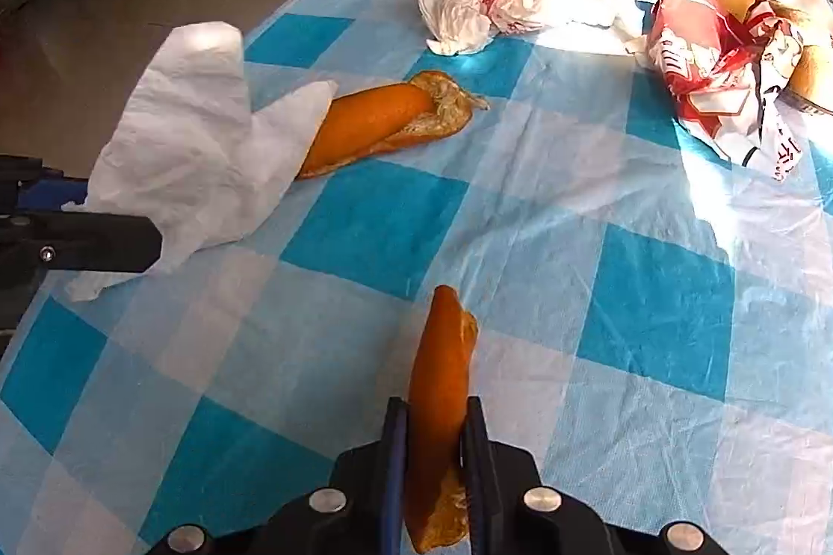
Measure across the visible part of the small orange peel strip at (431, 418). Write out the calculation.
Physical size: about 1.4 cm
Opposite edges: (408, 418), (464, 420)
Apparent size = sqrt((464 - 408)^2 + (420 - 418)^2) = 56 px
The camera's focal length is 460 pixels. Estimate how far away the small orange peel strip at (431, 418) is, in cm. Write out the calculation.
Distance = focal length * physical size / apparent size = 460 * 1.4 / 56 = 11.5 cm
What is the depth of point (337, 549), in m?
0.07
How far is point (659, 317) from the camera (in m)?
0.15
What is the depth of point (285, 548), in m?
0.06
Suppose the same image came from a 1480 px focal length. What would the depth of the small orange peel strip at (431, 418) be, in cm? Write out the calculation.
Distance = focal length * physical size / apparent size = 1480 * 1.4 / 56 = 37.0 cm
